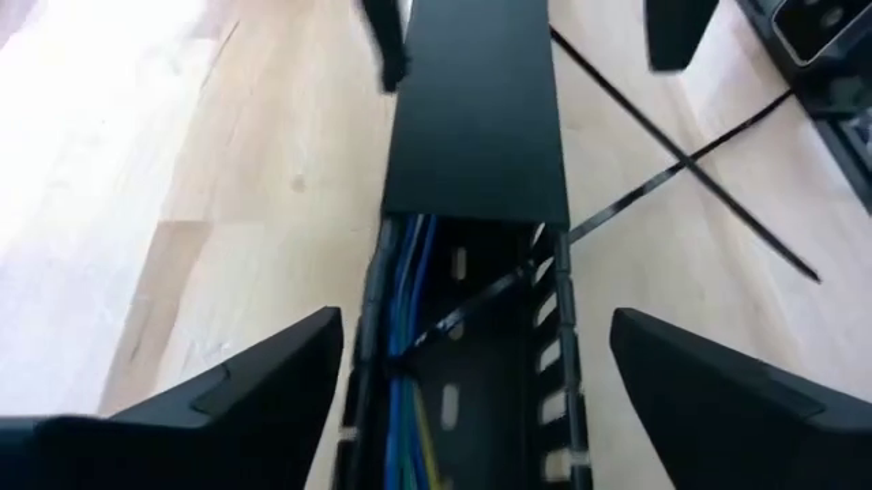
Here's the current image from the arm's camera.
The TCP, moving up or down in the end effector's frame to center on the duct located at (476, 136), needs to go 0.043 meters up.
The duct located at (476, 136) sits 0.052 meters from the gripper's fingertips.
